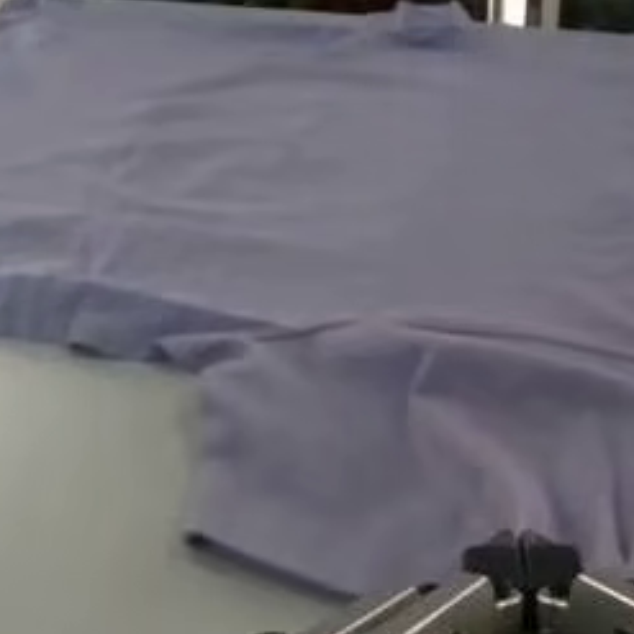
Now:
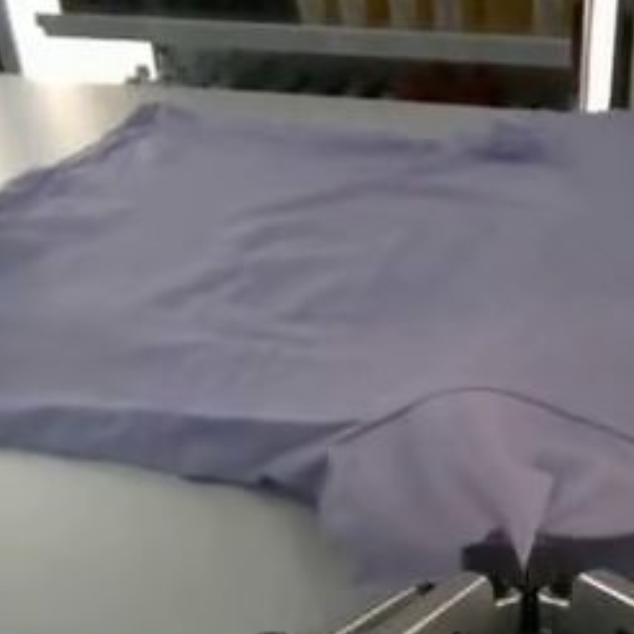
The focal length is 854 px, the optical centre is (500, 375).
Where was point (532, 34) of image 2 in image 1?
out of view
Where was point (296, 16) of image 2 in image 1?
out of view
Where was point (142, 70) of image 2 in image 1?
out of view
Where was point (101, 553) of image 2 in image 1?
out of view
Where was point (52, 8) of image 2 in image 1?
out of view
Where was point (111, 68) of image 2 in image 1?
out of view
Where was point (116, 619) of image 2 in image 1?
out of view
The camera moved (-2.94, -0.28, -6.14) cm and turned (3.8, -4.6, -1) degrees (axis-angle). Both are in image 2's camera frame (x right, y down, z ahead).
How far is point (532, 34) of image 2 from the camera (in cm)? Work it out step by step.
In image 1: out of view, so can't triangulate
Depth ≈ 122.1 cm
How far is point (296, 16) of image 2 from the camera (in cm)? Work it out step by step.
In image 1: out of view, so can't triangulate
Depth ≈ 130.5 cm
